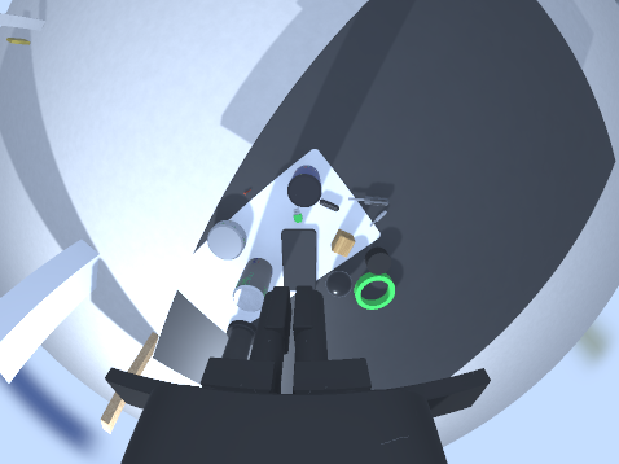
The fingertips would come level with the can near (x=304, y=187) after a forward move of 27.7 cm.
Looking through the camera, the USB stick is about 51.2 cm away.
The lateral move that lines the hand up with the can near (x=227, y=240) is 17.0 cm left.
